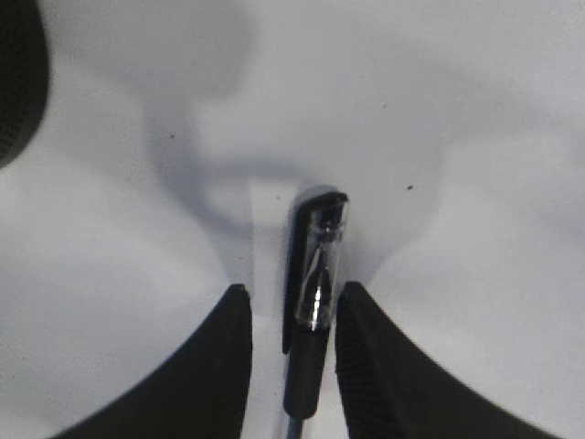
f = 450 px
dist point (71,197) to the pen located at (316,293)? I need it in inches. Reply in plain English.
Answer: The distance separating point (71,197) and the pen located at (316,293) is roughly 3.0 inches.
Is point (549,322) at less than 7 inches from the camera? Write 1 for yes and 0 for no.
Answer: 1
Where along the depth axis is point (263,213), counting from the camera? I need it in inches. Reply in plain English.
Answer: Judging by eye, point (263,213) is 4.8 inches from the camera.
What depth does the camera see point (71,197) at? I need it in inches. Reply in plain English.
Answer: The camera is separated from point (71,197) by 5.2 inches.
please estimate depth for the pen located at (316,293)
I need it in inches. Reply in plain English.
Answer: The camera depth at the pen located at (316,293) is 4.7 inches.
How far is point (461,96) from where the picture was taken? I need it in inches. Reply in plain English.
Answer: Point (461,96) appears at a camera distance of 4.1 inches.
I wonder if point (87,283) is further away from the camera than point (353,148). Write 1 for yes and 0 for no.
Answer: 1
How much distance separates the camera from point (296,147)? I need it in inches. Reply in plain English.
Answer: From the viewpoint of this photo, point (296,147) is 4.5 inches away.
